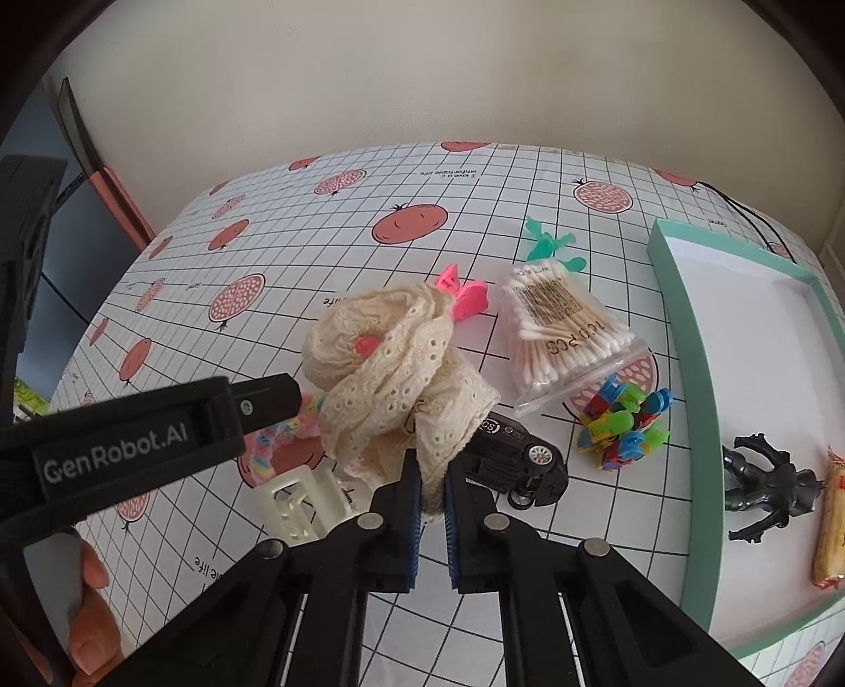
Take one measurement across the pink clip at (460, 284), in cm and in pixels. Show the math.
Actual size ≈ 3.6 cm
Endpoints: (450, 264), (476, 314)
Apparent size = √((476 - 450)² + (314 - 264)²) = 56 px
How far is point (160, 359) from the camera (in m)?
0.260
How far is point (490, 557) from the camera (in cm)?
6.9
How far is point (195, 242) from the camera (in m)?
0.402
